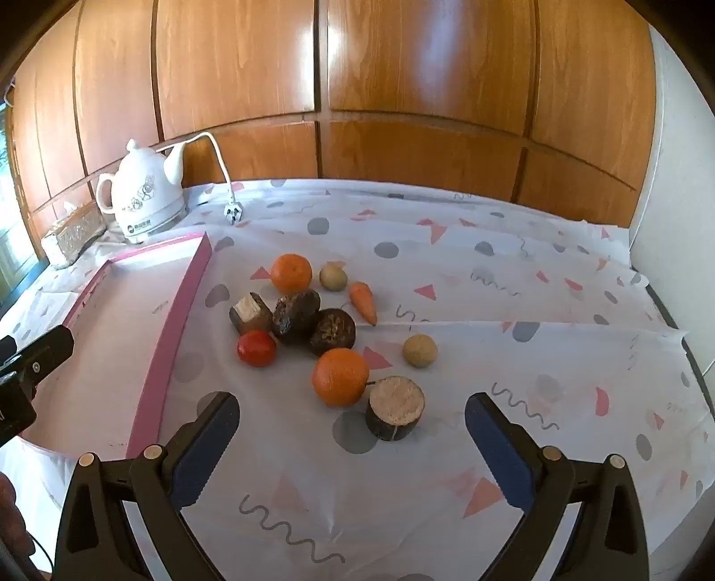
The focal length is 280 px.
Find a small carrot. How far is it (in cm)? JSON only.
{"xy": [361, 295], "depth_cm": 25.2}
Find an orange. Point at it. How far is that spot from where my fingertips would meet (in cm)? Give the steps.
Where the fingertips would meet: pixel (353, 387), depth: about 12.9 cm
Orange: pixel (341, 374), depth: about 16.8 cm
Forward = object depth - fingertip depth = 16.8 - 12.9 = 3.9 cm
Right of the fingertips: about -0.8 cm
Down from the fingertips: about 0.2 cm
Straight-line distance = sqrt(forward^2 + right^2 + down^2) = sqrt(3.9^2 + (-0.8)^2 + 0.2^2) = 4.0 cm
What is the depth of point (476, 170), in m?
0.428
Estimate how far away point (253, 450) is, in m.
0.152
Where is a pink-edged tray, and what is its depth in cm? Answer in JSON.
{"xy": [125, 338], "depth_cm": 21.4}
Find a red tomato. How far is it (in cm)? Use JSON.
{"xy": [257, 346], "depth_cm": 19.4}
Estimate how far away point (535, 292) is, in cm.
28.7
